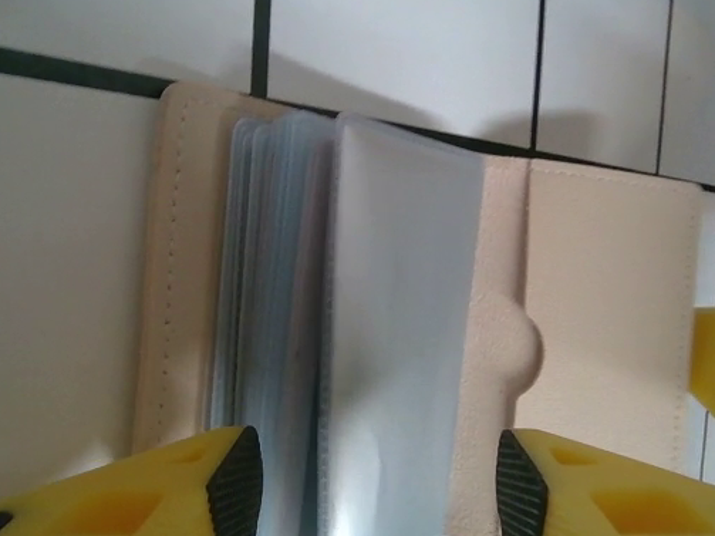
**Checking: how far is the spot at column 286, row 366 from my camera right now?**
I'd say 4.3 inches.

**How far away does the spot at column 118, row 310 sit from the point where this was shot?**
Roughly 3.9 inches from the viewpoint.

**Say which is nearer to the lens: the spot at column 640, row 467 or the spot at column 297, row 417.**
The spot at column 640, row 467 is nearer.

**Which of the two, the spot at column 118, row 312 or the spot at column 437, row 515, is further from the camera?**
Farther: the spot at column 437, row 515

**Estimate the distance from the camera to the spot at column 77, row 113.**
Approximately 3.6 inches.

